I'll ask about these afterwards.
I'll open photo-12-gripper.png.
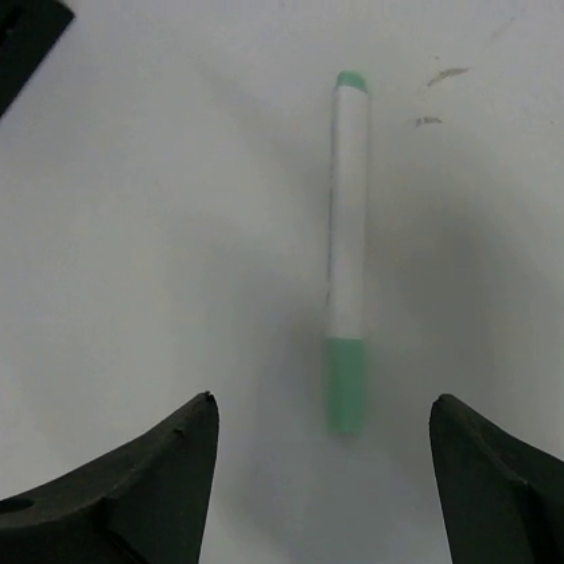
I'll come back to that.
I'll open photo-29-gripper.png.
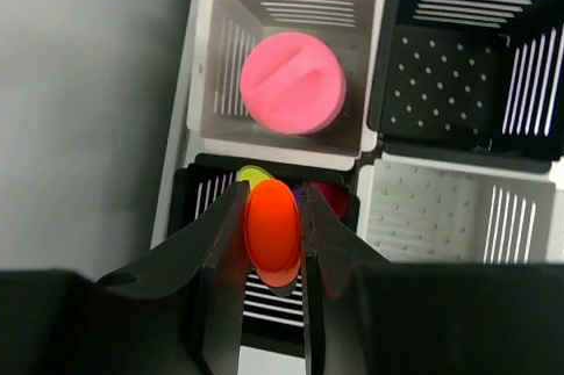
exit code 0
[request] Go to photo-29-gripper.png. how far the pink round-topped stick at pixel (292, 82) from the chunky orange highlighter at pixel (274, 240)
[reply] It comes to 6.9 cm.
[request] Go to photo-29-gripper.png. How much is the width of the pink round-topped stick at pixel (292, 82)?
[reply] Roughly 4.2 cm.
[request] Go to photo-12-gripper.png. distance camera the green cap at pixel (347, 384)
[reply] It's roughly 17.9 cm from the lens.
